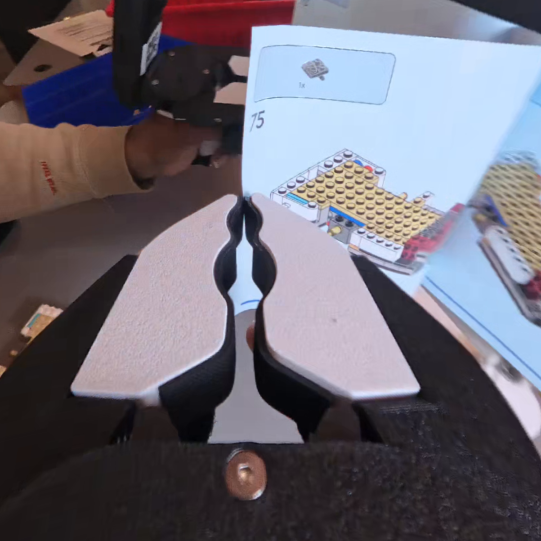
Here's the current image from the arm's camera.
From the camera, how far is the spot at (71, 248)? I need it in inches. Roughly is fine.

18

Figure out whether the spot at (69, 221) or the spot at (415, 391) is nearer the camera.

spot at (415, 391)

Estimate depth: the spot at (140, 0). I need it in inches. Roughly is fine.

8

